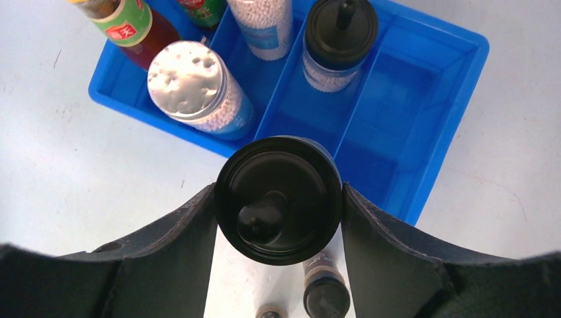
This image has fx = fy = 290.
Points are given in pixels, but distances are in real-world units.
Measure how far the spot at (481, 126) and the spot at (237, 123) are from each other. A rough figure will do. Best guess: 11 inches.
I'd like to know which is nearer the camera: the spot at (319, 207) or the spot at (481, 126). The spot at (319, 207).
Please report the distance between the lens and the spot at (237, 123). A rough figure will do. Its depth is about 11 inches.
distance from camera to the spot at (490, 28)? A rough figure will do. 13 inches from the camera.
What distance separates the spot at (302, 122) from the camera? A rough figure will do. The depth is 14 inches.
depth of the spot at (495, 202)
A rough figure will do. Its depth is about 13 inches.
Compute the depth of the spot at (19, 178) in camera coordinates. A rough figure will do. Approximately 15 inches.
